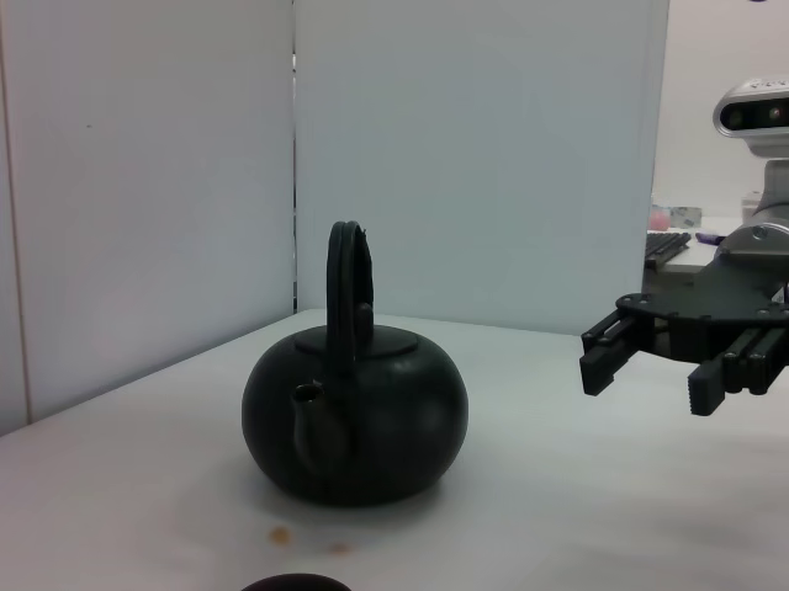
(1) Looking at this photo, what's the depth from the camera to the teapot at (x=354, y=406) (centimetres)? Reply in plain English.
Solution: Seen from the camera, the teapot at (x=354, y=406) lies at a depth of 38 centimetres.
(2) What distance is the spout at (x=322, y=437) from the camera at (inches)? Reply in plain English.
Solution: The spout at (x=322, y=437) is at a depth of 14 inches.
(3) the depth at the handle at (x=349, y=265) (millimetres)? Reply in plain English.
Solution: The z-distance from the camera to the handle at (x=349, y=265) is 386 millimetres.
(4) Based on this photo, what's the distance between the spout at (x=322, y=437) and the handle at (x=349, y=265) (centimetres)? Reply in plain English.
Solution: The real-world distance between the spout at (x=322, y=437) and the handle at (x=349, y=265) is approximately 9 centimetres.
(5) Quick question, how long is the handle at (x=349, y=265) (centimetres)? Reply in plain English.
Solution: Physically, the handle at (x=349, y=265) is about 8 centimetres in length.
